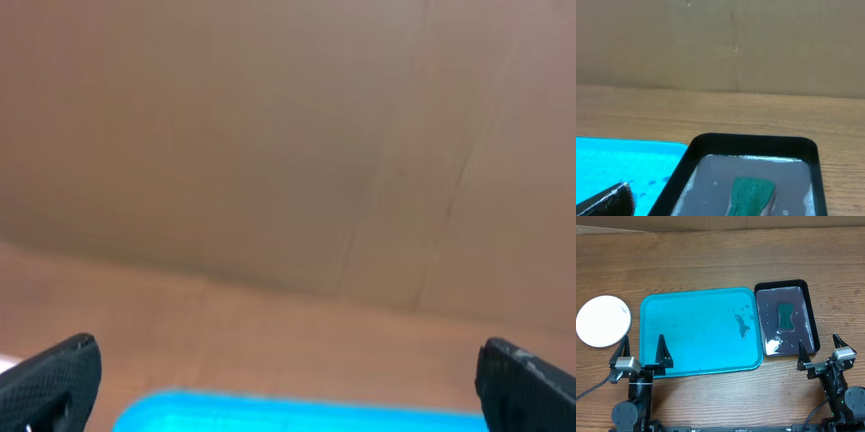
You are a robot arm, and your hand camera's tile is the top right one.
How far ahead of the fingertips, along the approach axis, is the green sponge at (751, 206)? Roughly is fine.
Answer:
14 cm.
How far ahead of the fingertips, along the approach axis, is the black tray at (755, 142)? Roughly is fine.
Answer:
27 cm.
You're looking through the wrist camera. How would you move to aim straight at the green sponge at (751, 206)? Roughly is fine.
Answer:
0 cm left, then 16 cm down.
